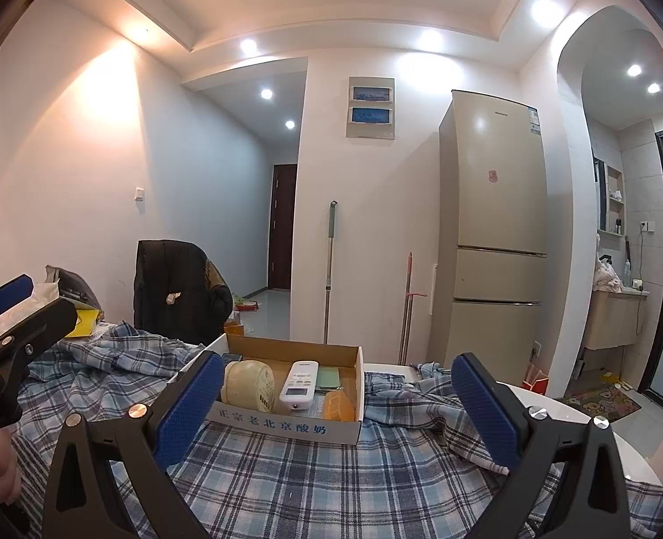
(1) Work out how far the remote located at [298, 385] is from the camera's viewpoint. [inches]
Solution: 12.4 inches
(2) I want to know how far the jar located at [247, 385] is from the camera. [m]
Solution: 0.264 meters
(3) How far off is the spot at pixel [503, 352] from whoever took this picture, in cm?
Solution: 113.9 centimeters
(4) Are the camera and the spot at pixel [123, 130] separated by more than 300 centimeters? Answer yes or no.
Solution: no
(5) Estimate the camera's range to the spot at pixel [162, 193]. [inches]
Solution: 76.7 inches
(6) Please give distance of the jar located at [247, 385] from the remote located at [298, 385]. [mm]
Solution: 73 millimeters
